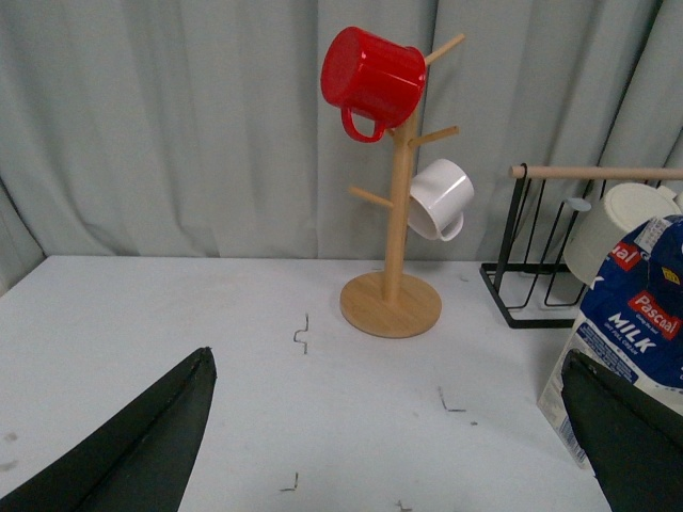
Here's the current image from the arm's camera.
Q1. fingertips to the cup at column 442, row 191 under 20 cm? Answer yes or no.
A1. no

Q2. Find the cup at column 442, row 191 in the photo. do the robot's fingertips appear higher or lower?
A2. lower

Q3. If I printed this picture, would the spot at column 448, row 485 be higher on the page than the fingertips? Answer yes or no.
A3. no

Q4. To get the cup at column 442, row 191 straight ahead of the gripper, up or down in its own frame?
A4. down

